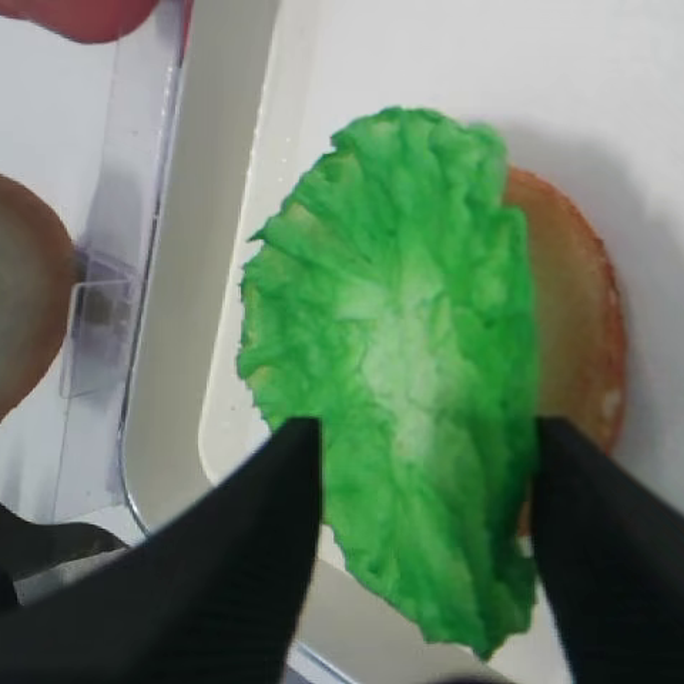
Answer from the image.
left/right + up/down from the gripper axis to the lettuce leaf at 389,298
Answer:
Shift 6 mm left and 27 mm up.
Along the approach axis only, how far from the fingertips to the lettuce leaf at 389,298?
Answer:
11 mm ahead.
